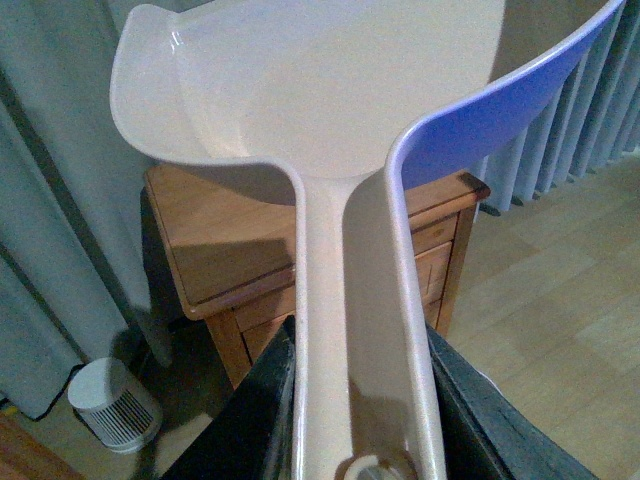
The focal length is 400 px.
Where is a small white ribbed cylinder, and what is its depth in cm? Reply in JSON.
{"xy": [116, 402], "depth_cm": 74.9}
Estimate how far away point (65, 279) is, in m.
0.746
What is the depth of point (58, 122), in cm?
58.8
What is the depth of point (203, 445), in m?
0.061
